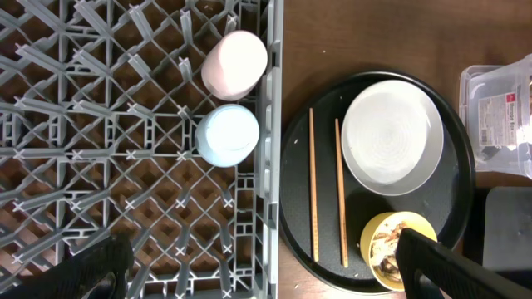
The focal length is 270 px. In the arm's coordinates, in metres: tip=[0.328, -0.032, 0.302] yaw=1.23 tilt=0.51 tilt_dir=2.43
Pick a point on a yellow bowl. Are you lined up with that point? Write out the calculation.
Yellow bowl: at (418, 219)
Spot straight below the gripper: (224, 176)
Gap right in the picture ~ 0.304 m
Gap up in the picture ~ -0.068 m
Picture right, in the arm's axes = (cos(yaw), sin(yaw)) = (cos(1.23), sin(1.23)) = (0.334, 0.942)
Picture up, in the arm's axes = (-sin(yaw), cos(yaw)) = (-0.942, 0.334)
Move = gap right * picture right + gap up * picture up = 0.304 * (0.334, 0.942) + (-0.068) * (-0.942, 0.334) = (0.166, 0.264) m
Goal = tip + move = (0.328, -0.032) + (0.166, 0.264) = (0.494, 0.232) m
Distance to move = sqrt(0.166**2 + 0.264**2) = 0.312 m
Lined up (within 0.02 m)? 0.312 >= 0.02, so no
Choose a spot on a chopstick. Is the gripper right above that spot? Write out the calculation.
Chopstick: at (337, 124)
Spot straight below the gripper: (224, 176)
Gap right in the picture ~ 0.177 m
Gap up in the picture ~ 0.082 m
Picture right, in the arm's axes = (cos(yaw), sin(yaw)) = (cos(1.23), sin(1.23)) = (0.334, 0.942)
Picture up, in the arm's axes = (-sin(yaw), cos(yaw)) = (-0.942, 0.334)
Move = gap right * picture right + gap up * picture up = 0.177 * (0.334, 0.942) + 0.082 * (-0.942, 0.334) = (-0.018, 0.194) m
Goal = tip + move = (0.328, -0.032) + (-0.018, 0.194) = (0.310, 0.162) m
Distance to move = sqrt((-0.018)**2 + 0.194**2) = 0.195 m
Lined up (within 0.02 m)? 0.195 >= 0.02, so no
